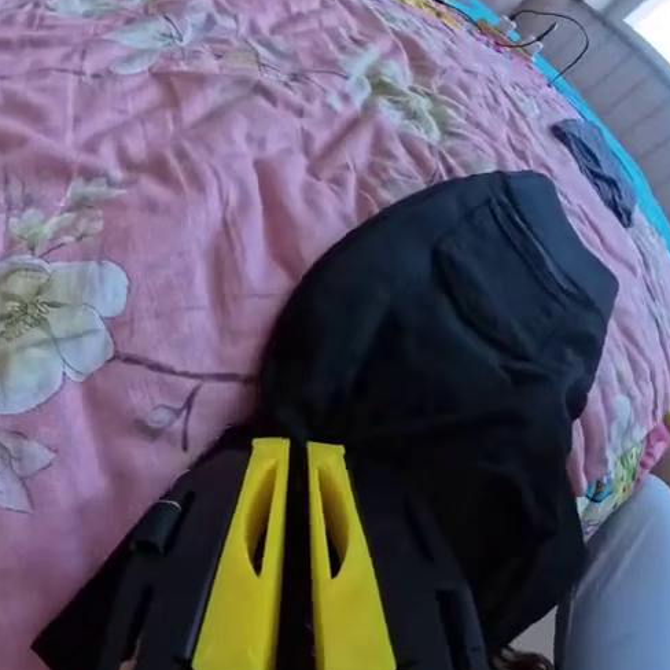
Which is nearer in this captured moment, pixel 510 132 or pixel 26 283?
pixel 26 283

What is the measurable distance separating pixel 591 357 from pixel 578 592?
258mm

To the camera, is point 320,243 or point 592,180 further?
point 592,180

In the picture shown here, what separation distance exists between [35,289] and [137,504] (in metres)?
0.108

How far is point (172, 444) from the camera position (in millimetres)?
145

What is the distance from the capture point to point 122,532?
0.400 ft

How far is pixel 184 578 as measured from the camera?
0.063m

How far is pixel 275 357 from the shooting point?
0.584 ft

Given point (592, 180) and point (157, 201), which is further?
point (592, 180)

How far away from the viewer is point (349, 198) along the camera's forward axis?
266mm

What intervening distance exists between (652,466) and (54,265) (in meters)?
0.592

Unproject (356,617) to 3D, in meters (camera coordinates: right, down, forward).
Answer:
(0.005, 0.052, 0.059)

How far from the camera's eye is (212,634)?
0.172 ft

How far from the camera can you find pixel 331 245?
23.0cm

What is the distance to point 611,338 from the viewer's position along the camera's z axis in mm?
349

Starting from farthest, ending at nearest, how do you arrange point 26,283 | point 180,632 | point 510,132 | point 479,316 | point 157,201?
point 510,132
point 479,316
point 157,201
point 26,283
point 180,632

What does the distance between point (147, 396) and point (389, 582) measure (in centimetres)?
12.4

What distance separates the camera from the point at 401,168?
0.307 metres

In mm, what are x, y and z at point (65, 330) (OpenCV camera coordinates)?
(-114, -8, 142)

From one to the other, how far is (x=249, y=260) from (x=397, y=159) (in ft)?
0.598

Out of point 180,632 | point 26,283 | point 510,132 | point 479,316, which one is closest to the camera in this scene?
point 180,632

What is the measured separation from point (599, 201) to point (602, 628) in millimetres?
578

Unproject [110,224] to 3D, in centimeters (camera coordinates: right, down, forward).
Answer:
(-10.9, -6.1, 17.5)
